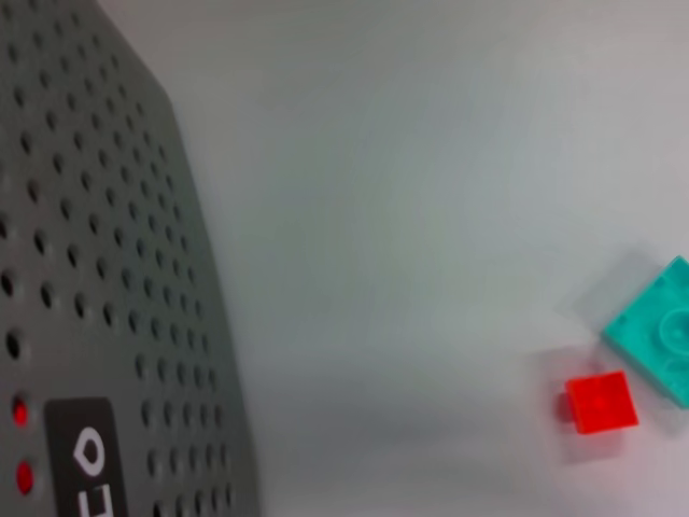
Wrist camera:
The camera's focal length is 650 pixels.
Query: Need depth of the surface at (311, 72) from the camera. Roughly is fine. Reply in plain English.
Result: Somewhere near 9 inches.
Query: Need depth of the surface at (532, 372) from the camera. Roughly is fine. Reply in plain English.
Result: Somewhere near 8 inches.
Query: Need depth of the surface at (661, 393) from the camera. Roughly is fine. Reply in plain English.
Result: Somewhere near 8 inches.
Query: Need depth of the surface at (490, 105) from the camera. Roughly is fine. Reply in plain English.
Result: Somewhere near 9 inches.
